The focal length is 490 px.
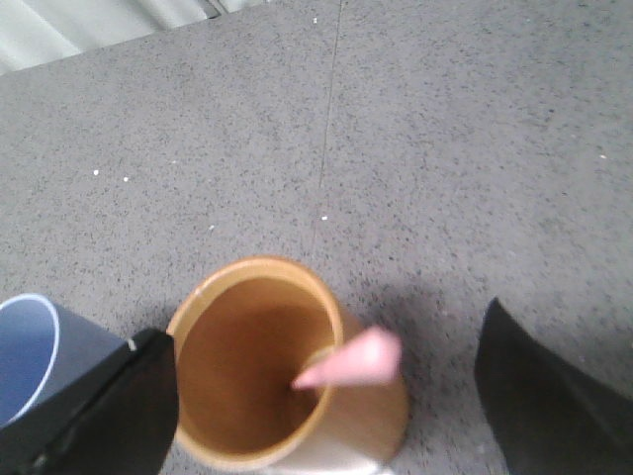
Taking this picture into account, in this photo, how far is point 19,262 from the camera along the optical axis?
47.9cm

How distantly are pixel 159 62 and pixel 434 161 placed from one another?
357mm

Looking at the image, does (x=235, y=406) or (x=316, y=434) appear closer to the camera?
(x=316, y=434)

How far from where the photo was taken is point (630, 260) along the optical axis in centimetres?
28.2

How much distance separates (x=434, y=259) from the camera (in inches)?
12.81

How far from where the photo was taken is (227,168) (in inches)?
17.23

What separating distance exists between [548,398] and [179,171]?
419 millimetres

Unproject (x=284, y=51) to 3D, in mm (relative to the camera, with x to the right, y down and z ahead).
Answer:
(-29, -173, 487)

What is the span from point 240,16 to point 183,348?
43.9cm

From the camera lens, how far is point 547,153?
33.3 centimetres

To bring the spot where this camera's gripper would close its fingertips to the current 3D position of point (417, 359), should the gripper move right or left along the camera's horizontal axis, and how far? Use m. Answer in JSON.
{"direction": "right", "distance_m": 0.061}

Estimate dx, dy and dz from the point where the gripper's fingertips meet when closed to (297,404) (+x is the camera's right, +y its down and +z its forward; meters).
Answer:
(-0.013, 0.076, 0.181)

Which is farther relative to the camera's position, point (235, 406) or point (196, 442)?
point (235, 406)

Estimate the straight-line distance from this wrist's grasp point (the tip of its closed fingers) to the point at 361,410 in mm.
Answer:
101

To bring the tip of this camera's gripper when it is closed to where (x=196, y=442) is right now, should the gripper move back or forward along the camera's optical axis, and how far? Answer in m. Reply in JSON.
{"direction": "forward", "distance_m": 0.066}

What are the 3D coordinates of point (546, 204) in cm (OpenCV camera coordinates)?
(15.0, -1.4, 31.6)

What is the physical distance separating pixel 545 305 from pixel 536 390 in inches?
8.80

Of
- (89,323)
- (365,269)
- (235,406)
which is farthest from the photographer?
(365,269)

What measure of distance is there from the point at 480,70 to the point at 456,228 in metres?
0.141

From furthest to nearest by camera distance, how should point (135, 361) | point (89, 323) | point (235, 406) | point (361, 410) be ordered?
1. point (89, 323)
2. point (235, 406)
3. point (361, 410)
4. point (135, 361)

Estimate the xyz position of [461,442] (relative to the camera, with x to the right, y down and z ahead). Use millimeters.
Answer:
(81, 119, 269)

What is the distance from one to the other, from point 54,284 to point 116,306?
8.2cm

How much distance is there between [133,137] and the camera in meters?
0.510

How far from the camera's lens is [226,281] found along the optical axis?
0.716 ft

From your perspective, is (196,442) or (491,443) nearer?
(196,442)

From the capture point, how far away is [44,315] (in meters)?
0.304

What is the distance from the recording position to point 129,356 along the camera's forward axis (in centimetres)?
9.7
